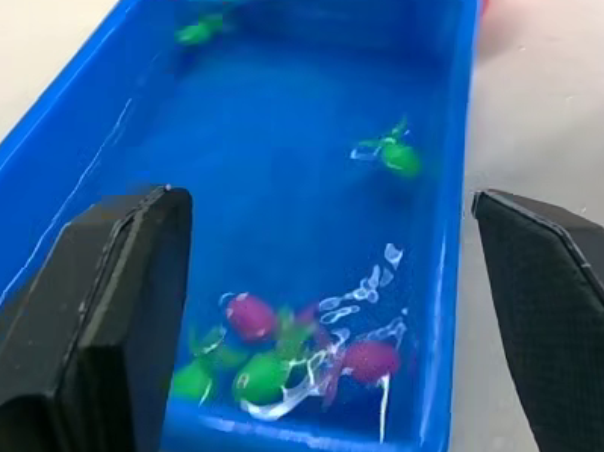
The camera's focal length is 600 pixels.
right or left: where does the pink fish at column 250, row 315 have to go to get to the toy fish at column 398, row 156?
right
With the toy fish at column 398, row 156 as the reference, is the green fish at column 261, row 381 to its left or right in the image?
left
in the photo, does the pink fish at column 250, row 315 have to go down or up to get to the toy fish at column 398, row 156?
up
